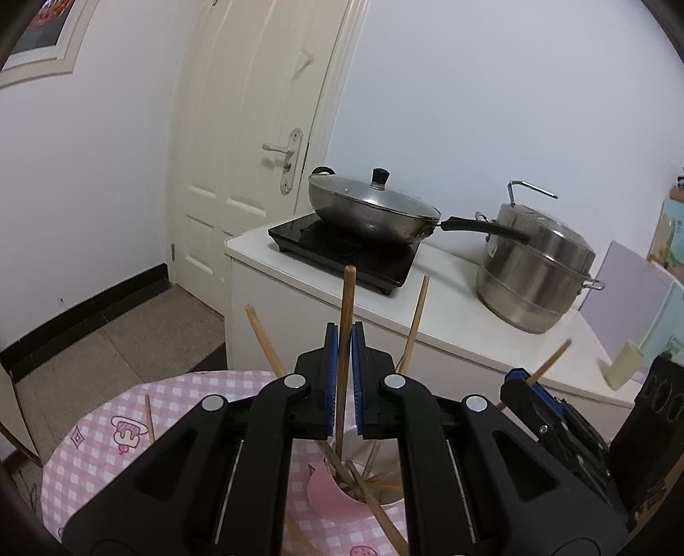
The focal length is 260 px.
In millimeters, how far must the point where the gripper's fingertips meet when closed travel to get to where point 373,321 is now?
304

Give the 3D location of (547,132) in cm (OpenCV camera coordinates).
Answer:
(63.4, -40.8, 56.2)

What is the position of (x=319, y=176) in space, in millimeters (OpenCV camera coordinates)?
(-56, -198, 579)

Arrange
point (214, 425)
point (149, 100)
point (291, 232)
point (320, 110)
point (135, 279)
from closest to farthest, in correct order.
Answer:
point (214, 425) < point (291, 232) < point (320, 110) < point (149, 100) < point (135, 279)

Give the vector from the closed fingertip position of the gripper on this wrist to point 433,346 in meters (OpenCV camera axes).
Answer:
(0.146, 0.098, 0.267)

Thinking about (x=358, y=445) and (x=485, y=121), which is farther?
(x=485, y=121)

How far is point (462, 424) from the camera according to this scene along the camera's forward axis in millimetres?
62

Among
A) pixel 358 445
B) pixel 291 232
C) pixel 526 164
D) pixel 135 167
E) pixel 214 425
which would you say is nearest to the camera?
pixel 214 425

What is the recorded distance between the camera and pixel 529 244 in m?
0.43

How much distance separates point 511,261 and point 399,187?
0.45 m

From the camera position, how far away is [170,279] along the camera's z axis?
1.46 m

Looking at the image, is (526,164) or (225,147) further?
(225,147)

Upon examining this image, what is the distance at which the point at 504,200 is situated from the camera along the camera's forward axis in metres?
0.69

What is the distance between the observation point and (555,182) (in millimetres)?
605

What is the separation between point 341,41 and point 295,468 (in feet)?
3.61

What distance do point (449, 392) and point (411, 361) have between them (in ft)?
0.33

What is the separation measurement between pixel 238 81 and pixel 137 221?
92.7cm

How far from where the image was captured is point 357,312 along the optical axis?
43.0 centimetres

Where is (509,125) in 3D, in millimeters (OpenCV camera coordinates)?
(507, -424, 609)

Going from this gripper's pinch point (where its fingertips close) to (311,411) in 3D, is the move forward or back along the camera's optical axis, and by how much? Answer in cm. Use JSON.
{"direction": "back", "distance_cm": 6.0}

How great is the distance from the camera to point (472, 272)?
2.324 feet

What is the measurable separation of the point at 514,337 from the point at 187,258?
1550mm

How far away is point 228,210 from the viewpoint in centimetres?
110.9

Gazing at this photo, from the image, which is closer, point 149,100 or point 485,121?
point 485,121

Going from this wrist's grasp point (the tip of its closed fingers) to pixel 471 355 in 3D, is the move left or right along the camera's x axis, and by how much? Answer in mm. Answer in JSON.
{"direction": "right", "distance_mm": 210}

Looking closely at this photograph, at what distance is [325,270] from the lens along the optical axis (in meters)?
0.50

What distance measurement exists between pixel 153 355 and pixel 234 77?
1328 mm
